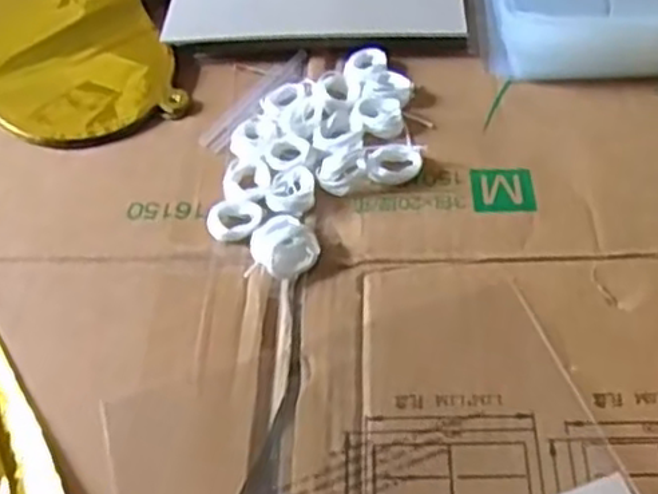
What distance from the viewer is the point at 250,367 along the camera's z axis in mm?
407

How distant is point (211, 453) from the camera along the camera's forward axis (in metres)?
0.380

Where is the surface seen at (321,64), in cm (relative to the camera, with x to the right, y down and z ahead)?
(-0.5, -11.7, 55.2)

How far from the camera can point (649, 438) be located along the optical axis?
0.369m

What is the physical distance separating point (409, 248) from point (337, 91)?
0.443 feet

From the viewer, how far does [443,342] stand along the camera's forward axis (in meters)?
0.406

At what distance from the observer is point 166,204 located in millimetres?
481

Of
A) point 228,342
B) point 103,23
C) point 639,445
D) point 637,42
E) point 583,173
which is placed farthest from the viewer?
point 103,23

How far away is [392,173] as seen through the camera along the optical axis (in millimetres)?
474

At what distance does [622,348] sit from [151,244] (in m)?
0.244

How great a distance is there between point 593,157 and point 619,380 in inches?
5.70

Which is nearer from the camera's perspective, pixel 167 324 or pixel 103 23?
pixel 167 324

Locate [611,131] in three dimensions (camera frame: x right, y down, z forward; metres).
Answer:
(0.164, -0.067, 0.492)

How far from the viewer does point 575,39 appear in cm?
53.2

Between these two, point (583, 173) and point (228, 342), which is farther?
point (583, 173)

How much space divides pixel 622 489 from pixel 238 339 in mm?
183

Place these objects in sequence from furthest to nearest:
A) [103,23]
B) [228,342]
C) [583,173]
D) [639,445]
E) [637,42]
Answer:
[103,23] > [637,42] > [583,173] > [228,342] > [639,445]

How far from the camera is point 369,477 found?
1.202ft

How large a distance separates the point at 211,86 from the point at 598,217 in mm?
253

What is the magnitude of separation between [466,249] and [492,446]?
4.26 inches

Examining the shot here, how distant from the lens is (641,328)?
0.403m

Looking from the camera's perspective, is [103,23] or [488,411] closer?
[488,411]

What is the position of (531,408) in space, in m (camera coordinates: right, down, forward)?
(0.089, 0.071, 0.382)
